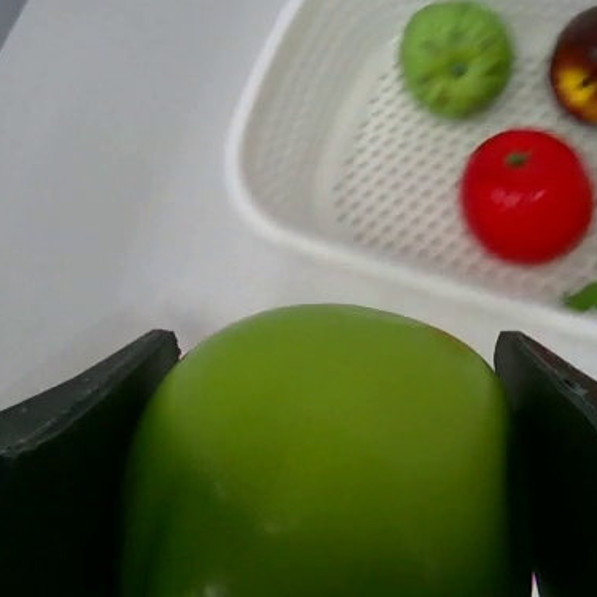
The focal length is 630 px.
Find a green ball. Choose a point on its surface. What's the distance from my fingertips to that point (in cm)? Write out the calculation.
Where the fingertips would meet: at (337, 343), depth: about 14.9 cm
Green ball: at (457, 58), depth: about 38.7 cm
Forward = object depth - fingertip depth = 38.7 - 14.9 = 23.8 cm
Right of the fingertips: about 6.9 cm
Down from the fingertips: about -14.5 cm
Total distance = sqrt(forward^2 + right^2 + down^2) = sqrt(23.8^2 + 6.9^2 + (-14.5)^2) = 28.7 cm
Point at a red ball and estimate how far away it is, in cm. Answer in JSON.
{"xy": [527, 195], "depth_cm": 33.6}
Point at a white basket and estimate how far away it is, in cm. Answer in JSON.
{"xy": [276, 190], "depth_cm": 41.2}
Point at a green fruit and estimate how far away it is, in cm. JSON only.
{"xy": [330, 476], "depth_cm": 9.1}
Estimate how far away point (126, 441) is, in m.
0.107
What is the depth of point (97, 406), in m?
0.096
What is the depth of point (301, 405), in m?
0.100
